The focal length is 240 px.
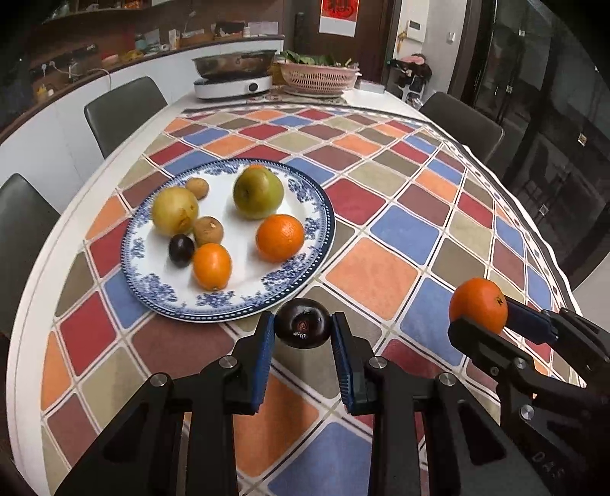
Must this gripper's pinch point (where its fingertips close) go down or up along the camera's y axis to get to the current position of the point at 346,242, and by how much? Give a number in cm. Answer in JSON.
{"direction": "up", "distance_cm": 5.0}

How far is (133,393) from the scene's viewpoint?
0.390 ft

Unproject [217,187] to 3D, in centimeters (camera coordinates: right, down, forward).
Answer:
(-10.1, -8.4, 25.4)

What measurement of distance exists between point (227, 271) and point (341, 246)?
0.344 ft

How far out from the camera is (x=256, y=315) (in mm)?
168

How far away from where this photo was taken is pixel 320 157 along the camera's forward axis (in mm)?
320

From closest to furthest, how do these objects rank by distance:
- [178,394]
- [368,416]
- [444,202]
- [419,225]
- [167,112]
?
[178,394] → [368,416] → [419,225] → [444,202] → [167,112]

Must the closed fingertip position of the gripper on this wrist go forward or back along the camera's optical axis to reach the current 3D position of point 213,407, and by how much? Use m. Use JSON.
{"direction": "back", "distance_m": 0.074}

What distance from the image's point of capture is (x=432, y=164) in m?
0.357

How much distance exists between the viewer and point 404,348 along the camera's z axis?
0.159 meters

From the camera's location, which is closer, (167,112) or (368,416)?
(368,416)

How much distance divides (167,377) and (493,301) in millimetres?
161

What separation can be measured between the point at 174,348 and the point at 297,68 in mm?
659

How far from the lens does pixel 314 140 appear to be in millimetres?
359

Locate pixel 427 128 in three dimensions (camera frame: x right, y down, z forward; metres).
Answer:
(0.345, -0.362, 0.510)

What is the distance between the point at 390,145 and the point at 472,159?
0.858 feet

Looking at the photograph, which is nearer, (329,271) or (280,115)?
(329,271)

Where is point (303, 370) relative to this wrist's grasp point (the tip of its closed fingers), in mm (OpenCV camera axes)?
(1, 41, 16)

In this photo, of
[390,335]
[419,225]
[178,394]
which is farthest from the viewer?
[419,225]

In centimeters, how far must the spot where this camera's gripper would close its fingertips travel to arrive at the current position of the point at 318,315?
1.6

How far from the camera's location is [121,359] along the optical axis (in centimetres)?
13.2

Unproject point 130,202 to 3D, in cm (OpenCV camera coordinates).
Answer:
(-23.1, -7.7, 24.5)

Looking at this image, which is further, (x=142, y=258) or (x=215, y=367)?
(x=142, y=258)

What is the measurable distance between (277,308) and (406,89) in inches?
84.18

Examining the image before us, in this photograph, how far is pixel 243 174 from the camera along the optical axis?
0.204 metres

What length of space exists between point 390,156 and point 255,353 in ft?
1.228

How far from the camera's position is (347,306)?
179 mm
